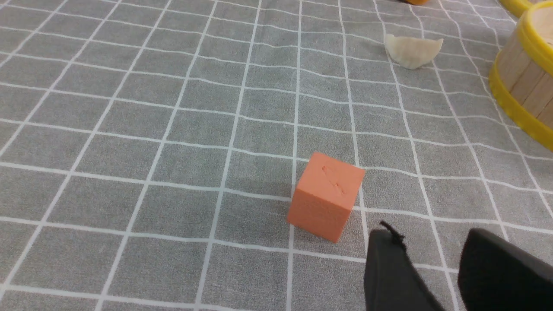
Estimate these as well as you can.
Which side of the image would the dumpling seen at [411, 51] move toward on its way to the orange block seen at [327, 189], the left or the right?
left
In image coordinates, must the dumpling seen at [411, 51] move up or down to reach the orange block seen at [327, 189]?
down
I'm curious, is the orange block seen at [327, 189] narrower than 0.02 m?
no
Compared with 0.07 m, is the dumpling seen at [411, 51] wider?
no
